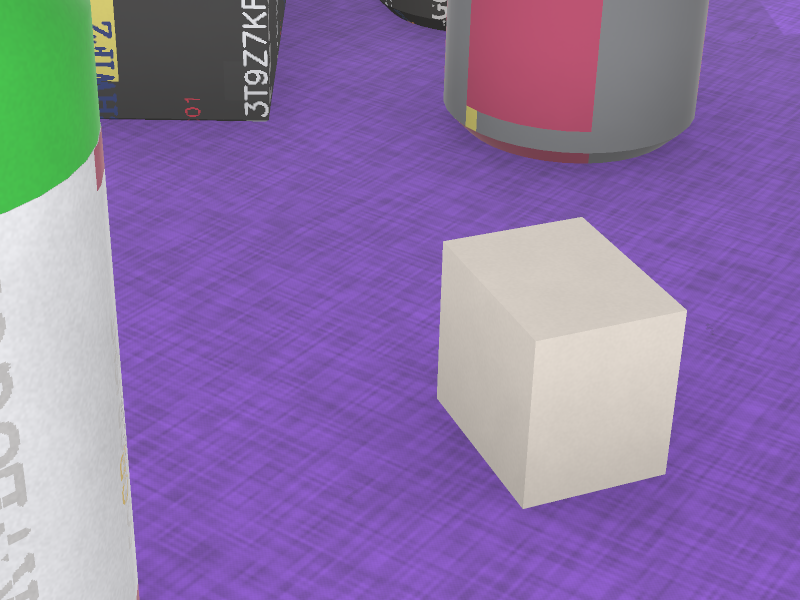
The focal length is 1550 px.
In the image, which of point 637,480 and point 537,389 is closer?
point 537,389

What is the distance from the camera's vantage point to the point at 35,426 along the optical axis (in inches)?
7.98

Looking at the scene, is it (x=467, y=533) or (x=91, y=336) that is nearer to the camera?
(x=91, y=336)

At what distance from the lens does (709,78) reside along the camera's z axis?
512 millimetres

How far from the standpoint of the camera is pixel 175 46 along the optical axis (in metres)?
0.460

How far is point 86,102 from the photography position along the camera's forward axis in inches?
7.80

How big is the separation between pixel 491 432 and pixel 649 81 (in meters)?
0.158

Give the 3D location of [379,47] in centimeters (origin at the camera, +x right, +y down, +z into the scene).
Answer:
(-0.7, -8.7, 53.0)

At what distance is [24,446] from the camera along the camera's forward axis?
20.2 centimetres

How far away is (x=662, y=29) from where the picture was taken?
43.1 centimetres

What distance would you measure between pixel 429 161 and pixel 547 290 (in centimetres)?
15.1

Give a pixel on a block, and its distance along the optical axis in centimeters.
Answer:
(558, 359), 29.3 centimeters

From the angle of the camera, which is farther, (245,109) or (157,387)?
(245,109)

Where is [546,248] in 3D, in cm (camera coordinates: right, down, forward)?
(3.0, -1.1, 32.1)

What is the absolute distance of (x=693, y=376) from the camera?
35.2cm

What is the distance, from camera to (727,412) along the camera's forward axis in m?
0.340

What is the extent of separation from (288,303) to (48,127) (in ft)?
0.624

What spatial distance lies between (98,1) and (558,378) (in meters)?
0.222
